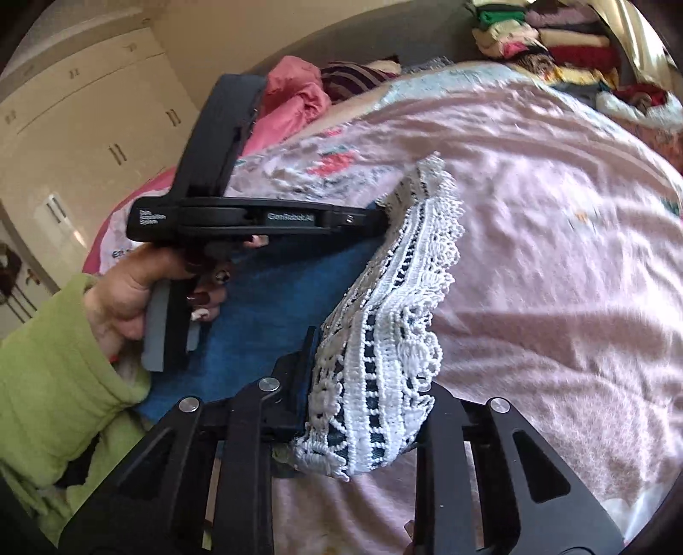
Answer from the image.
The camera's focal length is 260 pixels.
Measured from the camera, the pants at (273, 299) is 19.2 cm away.
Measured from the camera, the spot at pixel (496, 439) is 5.1 cm away.
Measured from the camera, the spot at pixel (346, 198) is 29.2 cm away.
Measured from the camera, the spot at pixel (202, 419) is 6.3 cm away.
